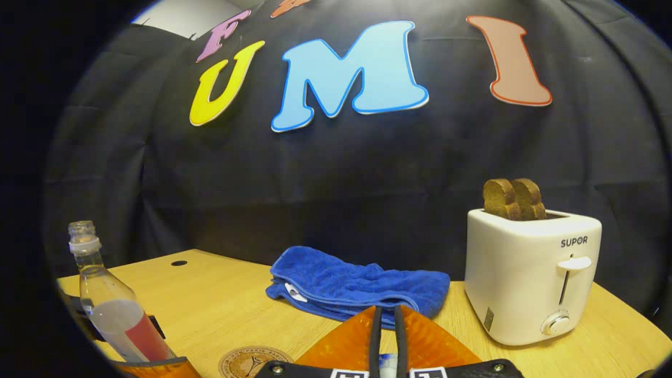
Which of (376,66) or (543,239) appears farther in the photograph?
(376,66)

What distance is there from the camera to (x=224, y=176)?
1.927 feet

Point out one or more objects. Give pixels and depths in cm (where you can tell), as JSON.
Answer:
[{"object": "white toaster", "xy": [532, 275], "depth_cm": 13.4}, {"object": "folded blue towel", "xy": [355, 289], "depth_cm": 34.2}, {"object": "round brown coaster", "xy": [250, 361], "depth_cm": 17.9}, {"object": "table", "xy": [211, 296], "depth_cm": 36.2}, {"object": "teapot lid", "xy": [388, 366], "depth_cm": 6.4}, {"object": "bottle", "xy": [111, 314]}]

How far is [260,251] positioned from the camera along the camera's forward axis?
55.8cm

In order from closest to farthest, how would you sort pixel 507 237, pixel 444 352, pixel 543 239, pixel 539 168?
pixel 444 352 < pixel 543 239 < pixel 507 237 < pixel 539 168

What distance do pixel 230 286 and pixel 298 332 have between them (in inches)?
9.53

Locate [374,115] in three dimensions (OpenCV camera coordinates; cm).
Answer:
(7.1, -16.7, 43.0)

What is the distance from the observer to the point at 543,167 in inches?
12.07

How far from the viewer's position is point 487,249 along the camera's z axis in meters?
0.219

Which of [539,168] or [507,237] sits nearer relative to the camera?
[507,237]

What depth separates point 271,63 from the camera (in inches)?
22.05

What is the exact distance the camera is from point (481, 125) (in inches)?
14.10

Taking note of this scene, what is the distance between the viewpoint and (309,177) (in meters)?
0.490

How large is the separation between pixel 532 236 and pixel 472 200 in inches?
9.50

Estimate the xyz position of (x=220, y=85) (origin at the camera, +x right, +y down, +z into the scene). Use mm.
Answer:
(-389, -376, 604)

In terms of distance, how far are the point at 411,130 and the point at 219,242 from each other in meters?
0.620

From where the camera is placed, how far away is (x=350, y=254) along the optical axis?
465mm

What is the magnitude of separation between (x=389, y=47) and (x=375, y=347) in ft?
1.873
